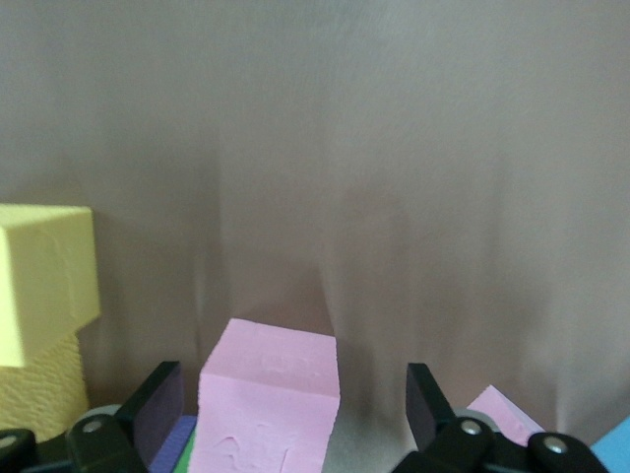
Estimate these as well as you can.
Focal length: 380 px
[request] If you number the objects in this photo along a horizontal line so that the yellow foam cube at (49, 286) gets a larger number than the pink block at (270, 378), do you start counting from the right or left?
[reply] right
[request] If you push the yellow foam cube at (49, 286) sideways from its left side, as seen from the camera, does it move toward the gripper or away from the gripper?
[reply] toward the gripper
[request] From the wrist camera's view, if the gripper slides right, is it moving toward or away from the purple block at (184, 431)?
[reply] away from
[request] Compared with the spot now at the image centre, does the purple block at (184, 431) slip out of the picture later or earlier when the camera turns left?
[reply] later
